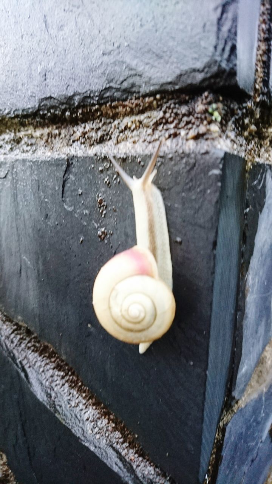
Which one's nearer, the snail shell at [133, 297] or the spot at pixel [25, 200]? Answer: snail shell at [133, 297]
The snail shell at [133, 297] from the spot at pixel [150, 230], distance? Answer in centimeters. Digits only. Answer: 1.5
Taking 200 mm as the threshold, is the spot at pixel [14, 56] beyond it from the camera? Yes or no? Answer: No
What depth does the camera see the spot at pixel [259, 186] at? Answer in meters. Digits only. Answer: 0.087
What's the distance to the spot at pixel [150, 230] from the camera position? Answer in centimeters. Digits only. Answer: 8.7
